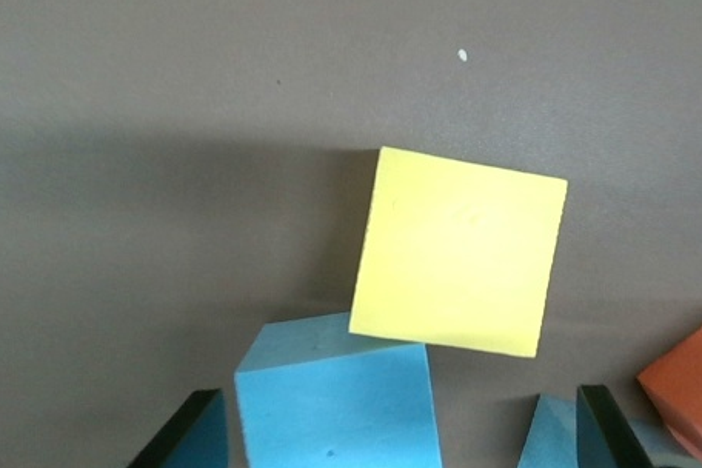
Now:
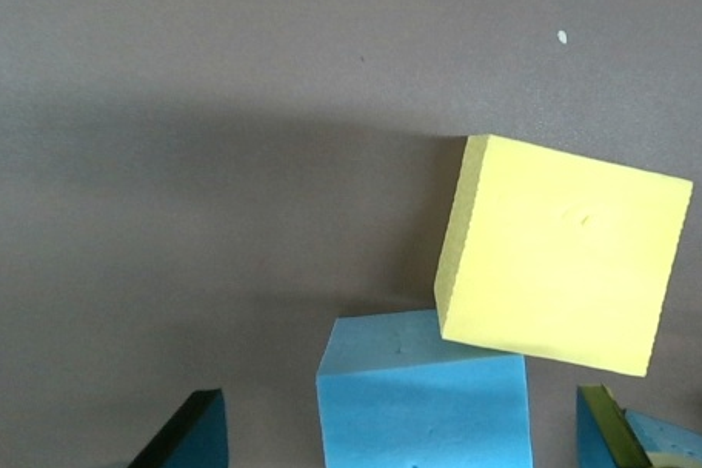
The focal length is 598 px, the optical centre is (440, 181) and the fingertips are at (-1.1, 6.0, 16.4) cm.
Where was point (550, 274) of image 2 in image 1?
[443, 269]
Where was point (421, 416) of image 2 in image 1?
[333, 405]
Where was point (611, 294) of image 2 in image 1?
[500, 284]
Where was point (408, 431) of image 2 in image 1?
[322, 420]
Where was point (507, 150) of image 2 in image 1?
[398, 159]
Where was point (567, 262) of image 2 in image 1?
[458, 257]
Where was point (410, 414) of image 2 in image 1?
[324, 404]
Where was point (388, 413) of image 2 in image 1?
[303, 404]
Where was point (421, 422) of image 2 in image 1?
[334, 410]
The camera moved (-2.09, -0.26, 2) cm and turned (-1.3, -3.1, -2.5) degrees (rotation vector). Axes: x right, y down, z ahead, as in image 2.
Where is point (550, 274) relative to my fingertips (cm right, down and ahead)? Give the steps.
Same point in image 1: (443, 269)
Lens distortion: small
Without the rotation = (443, 269) rotated by (1.3, 3.1, 2.5) degrees = (472, 256)
Disparity in x = 472 − 550 = -78 px
Pixels from centre = 472 − 440 = 32 px
Depth = (focal length × move right − pixels from centre × move ahead) ÷ disparity = (598 × (-2.09) − 32 × 2) ÷ (-78) = (-1249.82 − 64) ÷ (-78) = -1313.82 ÷ (-78) = 16.8 cm
Right of the camera = (x − centre x) × depth ÷ focal length = (550 − 440) × 16.8 ÷ 598 = 3.1 cm
Down from the camera = (y − centre y) × depth ÷ focal length = (274 − 181) × 16.8 ÷ 598 = 2.6 cm
From the fingertips = (right, down, depth) − fingertips = (3.1, 2.6, 16.8) − (-1.1, 6.0, 16.4) = (4.2, -3.4, 0.4) cm
Between the fingers? no
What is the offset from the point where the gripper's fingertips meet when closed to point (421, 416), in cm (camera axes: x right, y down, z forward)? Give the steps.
Same point in image 1: (333, 405)
Lens distortion: small
Without the rotation = (333, 405) rotated by (1.3, 3.1, 2.5) degrees = (358, 384)
Disparity in x = 358 − 421 = -63 px
Pixels from centre = 358 − 440 = -82 px
Depth = (focal length × move right − pixels from centre × move ahead) ÷ disparity = (598 × (-2.09) − (-82) × 2) ÷ (-63) = (-1249.82 − (-164)) ÷ (-63) = -1085.82 ÷ (-63) = 17.2 cm
Right of the camera = (x − centre x) × depth ÷ focal length = (421 − 440) × 17.2 ÷ 598 = -0.5 cm
Down from the camera = (y − centre y) × depth ÷ focal length = (416 − 181) × 17.2 ÷ 598 = 6.8 cm
From the fingertips = (right, down, depth) − fingertips = (-0.5, 6.8, 17.2) − (-1.1, 6.0, 16.4) = (0.6, 0.8, 0.8) cm
Between the fingers? maybe
